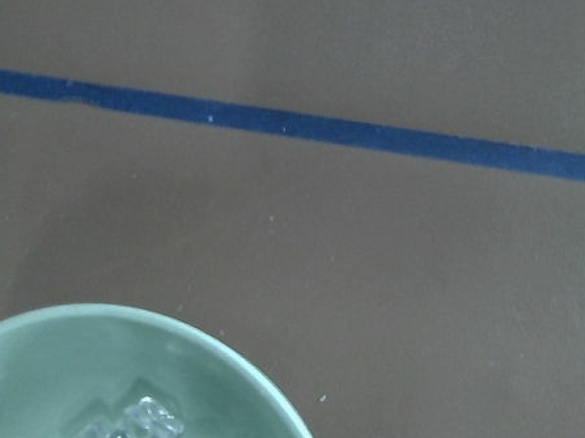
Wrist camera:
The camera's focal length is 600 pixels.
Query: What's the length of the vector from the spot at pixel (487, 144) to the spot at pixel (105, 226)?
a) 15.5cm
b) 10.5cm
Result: a
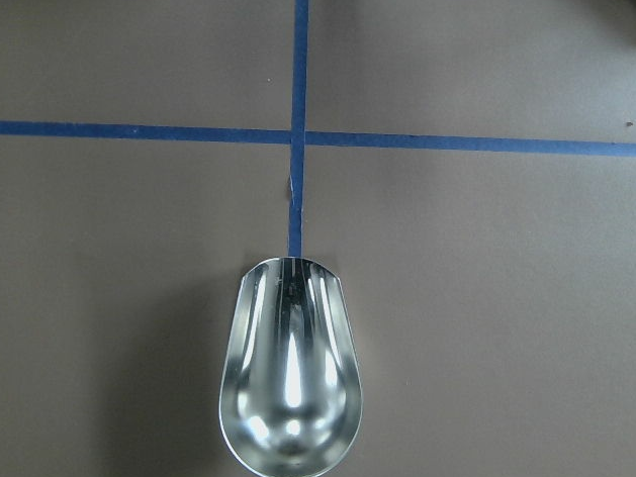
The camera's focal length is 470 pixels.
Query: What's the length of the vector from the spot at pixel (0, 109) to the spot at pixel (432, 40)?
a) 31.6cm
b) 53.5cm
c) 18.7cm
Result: a
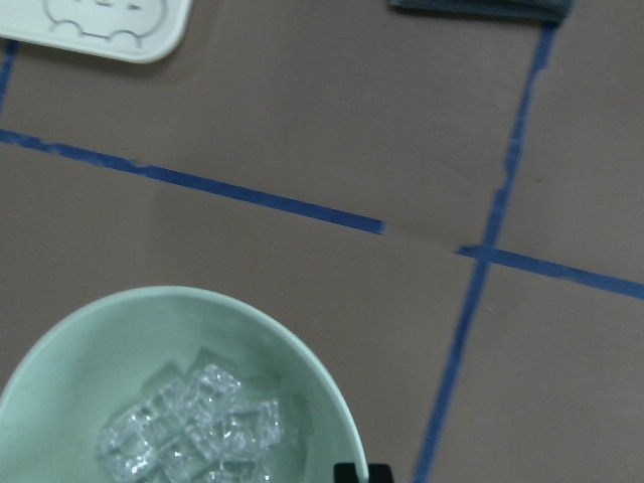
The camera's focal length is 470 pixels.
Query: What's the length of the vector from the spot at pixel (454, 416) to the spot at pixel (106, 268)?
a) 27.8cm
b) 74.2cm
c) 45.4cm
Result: a
